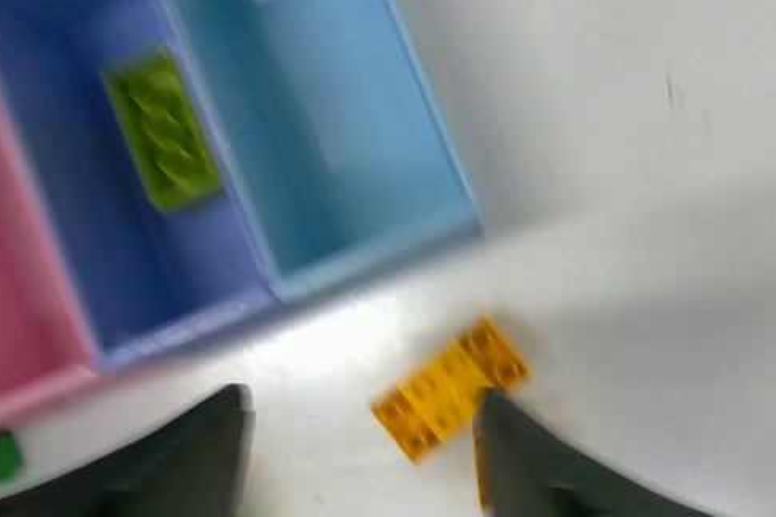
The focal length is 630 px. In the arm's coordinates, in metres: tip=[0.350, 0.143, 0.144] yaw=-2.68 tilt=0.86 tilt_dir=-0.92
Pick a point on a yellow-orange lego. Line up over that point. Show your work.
Yellow-orange lego: at (428, 406)
Going straight down, the gripper lands at: (428, 362)
Gap right in the picture ≈ 0.000 m
Gap up in the picture ≈ -0.018 m
Picture right, in the arm's axes = (cos(yaw), sin(yaw)) = (cos(-2.68), sin(-2.68)) = (-0.895, -0.445)
Picture up, in the arm's axes = (-sin(yaw), cos(yaw)) = (0.445, -0.895)
Move = gap right × picture right + gap up × picture up = 0.000 × (-0.895, -0.445) + (-0.018) × (0.445, -0.895) = (-0.008, 0.016) m
Goal = tip + move = (0.350, 0.143) + (-0.008, 0.016) = (0.342, 0.159) m
Length of the move = √((-0.008)² + 0.016²) = 0.018 m
Lined up already (within 0.02 m)? 0.018 < 0.02, so yes
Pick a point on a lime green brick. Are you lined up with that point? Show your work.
Lime green brick: at (177, 171)
Going straight down, the gripper lands at: (428, 362)
Gap right in the picture ≈ -0.113 m
Gap up in the picture ≈ 0.081 m
Picture right, in the arm's axes = (cos(yaw), sin(yaw)) = (cos(-2.68), sin(-2.68)) = (-0.895, -0.445)
Picture up, in the arm's axes = (-sin(yaw), cos(yaw)) = (0.445, -0.895)
Move = gap right × picture right + gap up × picture up = -0.113 × (-0.895, -0.445) + 0.081 × (0.445, -0.895) = (0.137, -0.022) m
Goal = tip + move = (0.350, 0.143) + (0.137, -0.022) = (0.487, 0.121) m
Length of the move = √(0.137² + (-0.022)²) = 0.139 m
Lined up (within 0.02 m)? 0.139 ≥ 0.02, so no
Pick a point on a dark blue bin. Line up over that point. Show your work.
Dark blue bin: at (64, 11)
Going straight down, the gripper lands at: (428, 362)
Gap right in the picture ≈ -0.168 m
Gap up in the picture ≈ 0.155 m
Picture right, in the arm's axes = (cos(yaw), sin(yaw)) = (cos(-2.68), sin(-2.68)) = (-0.895, -0.445)
Picture up, in the arm's axes = (-sin(yaw), cos(yaw)) = (0.445, -0.895)
Move = gap right × picture right + gap up × picture up = -0.168 × (-0.895, -0.445) + 0.155 × (0.445, -0.895) = (0.219, -0.064) m
Goal = tip + move = (0.350, 0.143) + (0.219, -0.064) = (0.569, 0.079) m
Length of the move = √(0.219² + (-0.064)²) = 0.228 m
Lined up already (within 0.02 m)? 0.228 ≥ 0.02, so no
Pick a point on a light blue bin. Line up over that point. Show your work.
Light blue bin: at (341, 159)
Going straight down, the gripper lands at: (428, 362)
Gap right in the picture ≈ -0.040 m
Gap up in the picture ≈ 0.085 m
Picture right, in the arm's axes = (cos(yaw), sin(yaw)) = (cos(-2.68), sin(-2.68)) = (-0.895, -0.445)
Picture up, in the arm's axes = (-sin(yaw), cos(yaw)) = (0.445, -0.895)
Move = gap right × picture right + gap up × picture up = -0.040 × (-0.895, -0.445) + 0.085 × (0.445, -0.895) = (0.074, -0.058) m
Goal = tip + move = (0.350, 0.143) + (0.074, -0.058) = (0.424, 0.085) m
Length of the move = √(0.074² + (-0.058)²) = 0.094 m
Lined up already (within 0.02 m)? 0.094 ≥ 0.02, so no
